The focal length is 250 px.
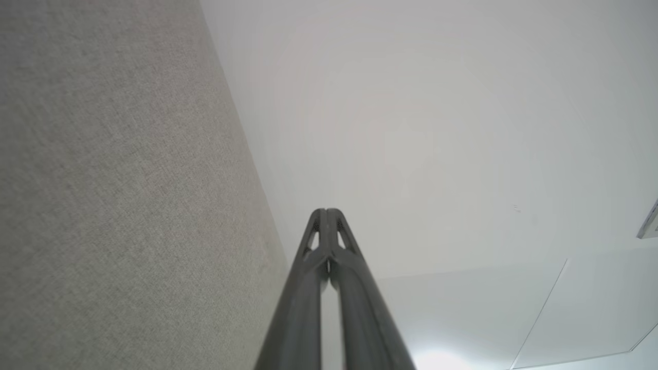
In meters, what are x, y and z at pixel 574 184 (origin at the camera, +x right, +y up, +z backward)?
(0.566, -0.022, -0.569)

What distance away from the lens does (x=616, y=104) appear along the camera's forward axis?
47.4 centimetres

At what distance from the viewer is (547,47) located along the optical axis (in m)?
0.45

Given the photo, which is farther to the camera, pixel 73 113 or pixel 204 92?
pixel 204 92

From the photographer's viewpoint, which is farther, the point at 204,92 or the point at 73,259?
the point at 204,92

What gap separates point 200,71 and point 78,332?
0.27 m

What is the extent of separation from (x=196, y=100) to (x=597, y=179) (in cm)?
81.3

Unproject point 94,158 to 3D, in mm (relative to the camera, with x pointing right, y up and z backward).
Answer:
(-150, 11, -157)

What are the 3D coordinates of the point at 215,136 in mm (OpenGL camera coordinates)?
(-137, 47, -305)

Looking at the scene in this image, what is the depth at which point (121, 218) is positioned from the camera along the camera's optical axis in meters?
0.17

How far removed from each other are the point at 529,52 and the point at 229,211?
0.58m

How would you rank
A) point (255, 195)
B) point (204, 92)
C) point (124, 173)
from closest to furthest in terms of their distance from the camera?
1. point (124, 173)
2. point (204, 92)
3. point (255, 195)

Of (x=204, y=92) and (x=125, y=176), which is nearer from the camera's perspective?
(x=125, y=176)

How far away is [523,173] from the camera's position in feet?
1.88

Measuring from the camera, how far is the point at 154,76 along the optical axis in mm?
219

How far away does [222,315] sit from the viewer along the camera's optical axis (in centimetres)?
26.5

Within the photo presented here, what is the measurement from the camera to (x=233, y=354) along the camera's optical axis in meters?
0.28

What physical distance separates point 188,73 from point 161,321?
240mm

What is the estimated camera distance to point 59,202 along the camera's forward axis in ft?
0.44

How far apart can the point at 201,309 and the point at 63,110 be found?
7.57 inches

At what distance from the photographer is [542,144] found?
0.54 m

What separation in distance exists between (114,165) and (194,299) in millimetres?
135

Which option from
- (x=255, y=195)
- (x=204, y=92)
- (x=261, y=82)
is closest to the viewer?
(x=204, y=92)
